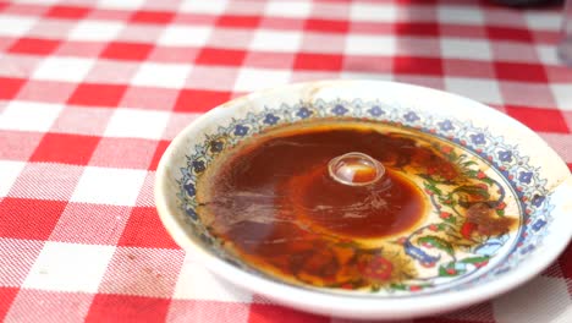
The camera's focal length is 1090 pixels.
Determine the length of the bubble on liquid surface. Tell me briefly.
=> The maximum extent of the bubble on liquid surface is roughly 1.8 centimetres.
